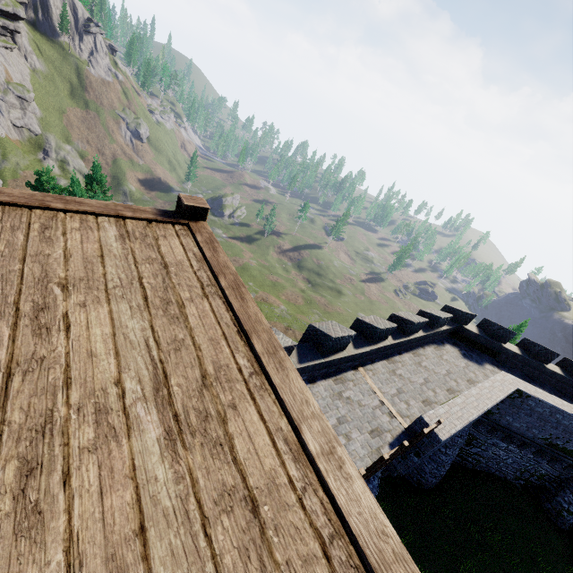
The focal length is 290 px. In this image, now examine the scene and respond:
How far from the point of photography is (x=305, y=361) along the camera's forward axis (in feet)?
33.6

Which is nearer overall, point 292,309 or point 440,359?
point 440,359

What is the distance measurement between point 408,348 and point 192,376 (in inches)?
616

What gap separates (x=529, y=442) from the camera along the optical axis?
1620cm

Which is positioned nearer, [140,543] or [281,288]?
[140,543]

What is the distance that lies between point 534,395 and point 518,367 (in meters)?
4.41

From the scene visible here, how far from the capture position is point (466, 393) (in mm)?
12516

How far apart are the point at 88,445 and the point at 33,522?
0.30 metres

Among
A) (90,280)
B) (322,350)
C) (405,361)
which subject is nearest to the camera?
(90,280)

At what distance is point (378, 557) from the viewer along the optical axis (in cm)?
143

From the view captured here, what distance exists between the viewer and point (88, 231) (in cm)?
264

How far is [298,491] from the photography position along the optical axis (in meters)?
1.58

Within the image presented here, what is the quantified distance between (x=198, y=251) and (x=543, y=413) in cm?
1997

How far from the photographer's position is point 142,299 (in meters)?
2.25

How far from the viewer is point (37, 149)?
207 feet

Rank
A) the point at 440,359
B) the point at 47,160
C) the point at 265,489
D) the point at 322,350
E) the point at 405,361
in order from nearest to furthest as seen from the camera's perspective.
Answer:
1. the point at 265,489
2. the point at 322,350
3. the point at 405,361
4. the point at 440,359
5. the point at 47,160

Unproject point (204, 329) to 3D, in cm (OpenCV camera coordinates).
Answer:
(-64, 34, 224)

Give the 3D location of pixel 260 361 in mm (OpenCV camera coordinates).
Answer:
(-199, 562, 2154)

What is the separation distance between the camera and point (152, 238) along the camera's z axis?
2.95m

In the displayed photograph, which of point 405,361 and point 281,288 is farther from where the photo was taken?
point 281,288

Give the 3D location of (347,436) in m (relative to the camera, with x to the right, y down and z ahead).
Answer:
(2.08, 5.09, 9.73)

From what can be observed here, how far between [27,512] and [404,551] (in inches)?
68.9

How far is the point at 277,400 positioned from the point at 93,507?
3.56 feet
